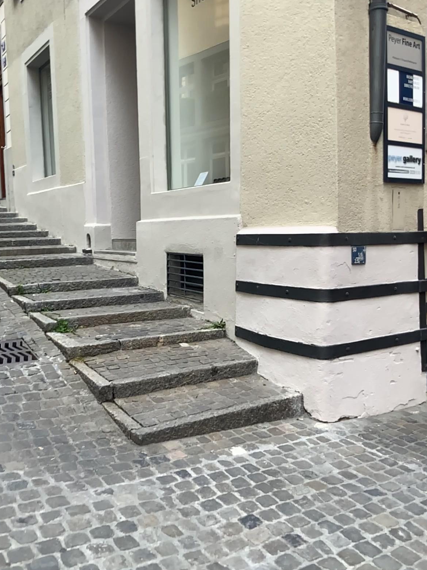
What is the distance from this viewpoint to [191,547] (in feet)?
7.48

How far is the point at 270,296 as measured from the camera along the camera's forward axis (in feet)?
13.1

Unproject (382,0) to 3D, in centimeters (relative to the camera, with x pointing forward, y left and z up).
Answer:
(388, -111, 187)

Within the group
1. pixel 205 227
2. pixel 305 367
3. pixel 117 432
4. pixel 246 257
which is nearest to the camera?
pixel 117 432

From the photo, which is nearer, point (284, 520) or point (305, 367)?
point (284, 520)

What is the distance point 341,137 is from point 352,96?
0.27m

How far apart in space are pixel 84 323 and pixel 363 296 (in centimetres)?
220

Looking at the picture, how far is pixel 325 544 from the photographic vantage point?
2357 mm

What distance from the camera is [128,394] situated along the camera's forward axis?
11.9 ft

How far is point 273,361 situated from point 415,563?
1.83 meters

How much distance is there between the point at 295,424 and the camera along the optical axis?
11.7ft

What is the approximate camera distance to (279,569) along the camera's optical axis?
219 centimetres

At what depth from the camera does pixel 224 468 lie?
2.95 m

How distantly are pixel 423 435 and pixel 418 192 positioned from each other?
5.62 ft

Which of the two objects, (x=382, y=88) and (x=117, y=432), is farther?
(x=382, y=88)

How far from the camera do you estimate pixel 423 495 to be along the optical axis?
2.78 meters

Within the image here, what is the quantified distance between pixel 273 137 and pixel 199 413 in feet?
6.53

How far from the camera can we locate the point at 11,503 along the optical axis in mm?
2410

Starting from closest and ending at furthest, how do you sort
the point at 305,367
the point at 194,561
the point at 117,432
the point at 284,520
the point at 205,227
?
the point at 194,561 < the point at 284,520 < the point at 117,432 < the point at 305,367 < the point at 205,227

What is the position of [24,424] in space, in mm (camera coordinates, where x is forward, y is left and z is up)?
(3159, 1036, -766)

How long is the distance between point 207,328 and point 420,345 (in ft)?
5.38

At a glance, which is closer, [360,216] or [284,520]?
[284,520]

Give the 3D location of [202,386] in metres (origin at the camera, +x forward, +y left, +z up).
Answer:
(3.80, 0.07, -0.67)
